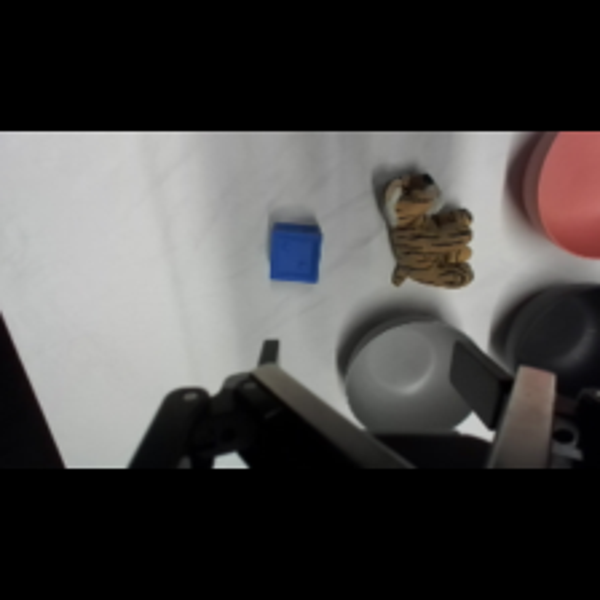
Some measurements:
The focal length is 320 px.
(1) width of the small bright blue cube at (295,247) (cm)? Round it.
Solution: 5 cm
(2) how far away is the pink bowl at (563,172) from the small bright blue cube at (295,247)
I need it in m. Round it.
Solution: 0.32 m
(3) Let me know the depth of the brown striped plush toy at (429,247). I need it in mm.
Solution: 346 mm
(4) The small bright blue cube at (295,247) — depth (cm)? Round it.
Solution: 36 cm
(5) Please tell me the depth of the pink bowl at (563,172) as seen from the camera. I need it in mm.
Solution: 373 mm
